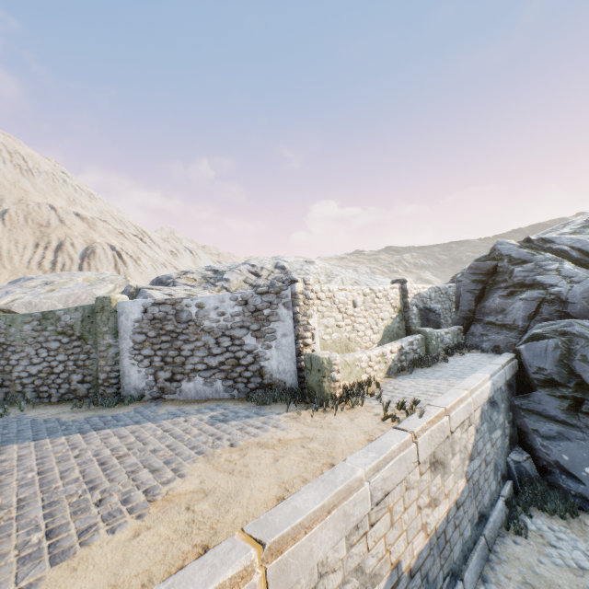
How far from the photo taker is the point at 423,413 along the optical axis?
5516 millimetres

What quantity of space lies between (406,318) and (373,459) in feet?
28.1

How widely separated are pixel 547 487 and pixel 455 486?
4.77 m

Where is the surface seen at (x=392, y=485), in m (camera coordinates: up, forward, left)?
(-2.75, 4.24, -1.41)

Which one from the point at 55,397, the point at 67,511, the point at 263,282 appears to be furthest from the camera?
the point at 263,282

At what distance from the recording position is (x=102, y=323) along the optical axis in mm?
8992

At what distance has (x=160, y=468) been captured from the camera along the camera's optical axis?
183 inches

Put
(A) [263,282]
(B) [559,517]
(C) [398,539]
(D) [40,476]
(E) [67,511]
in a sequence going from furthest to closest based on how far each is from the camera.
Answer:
(A) [263,282], (B) [559,517], (D) [40,476], (C) [398,539], (E) [67,511]

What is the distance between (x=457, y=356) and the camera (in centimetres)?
1135

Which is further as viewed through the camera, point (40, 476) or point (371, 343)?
point (371, 343)

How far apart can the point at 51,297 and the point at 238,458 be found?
12954mm

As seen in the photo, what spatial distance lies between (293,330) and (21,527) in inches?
226

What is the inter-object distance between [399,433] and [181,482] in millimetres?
3470

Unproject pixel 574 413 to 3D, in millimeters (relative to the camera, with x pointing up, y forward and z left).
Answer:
(-3373, 8336, -7932)

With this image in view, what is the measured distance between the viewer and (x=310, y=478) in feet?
13.3

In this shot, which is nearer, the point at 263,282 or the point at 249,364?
the point at 249,364

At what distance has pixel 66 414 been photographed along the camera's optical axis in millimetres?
7945

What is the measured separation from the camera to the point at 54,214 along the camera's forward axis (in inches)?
1864

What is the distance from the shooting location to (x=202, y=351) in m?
8.45

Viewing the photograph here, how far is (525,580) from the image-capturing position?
5750 mm

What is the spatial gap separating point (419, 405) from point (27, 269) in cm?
4397

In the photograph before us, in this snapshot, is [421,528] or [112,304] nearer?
[421,528]

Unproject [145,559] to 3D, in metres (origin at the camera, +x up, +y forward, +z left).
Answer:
(-2.61, 2.91, 1.47)
